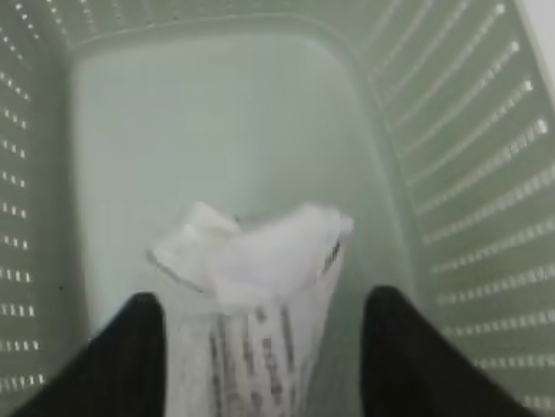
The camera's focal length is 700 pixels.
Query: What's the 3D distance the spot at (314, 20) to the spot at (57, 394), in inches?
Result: 7 in
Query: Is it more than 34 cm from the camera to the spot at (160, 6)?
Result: no
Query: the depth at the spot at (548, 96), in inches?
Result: 7 in
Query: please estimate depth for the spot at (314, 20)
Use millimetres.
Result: 246 mm
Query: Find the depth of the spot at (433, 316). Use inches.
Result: 9 in
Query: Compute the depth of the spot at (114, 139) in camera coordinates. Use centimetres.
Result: 23 cm
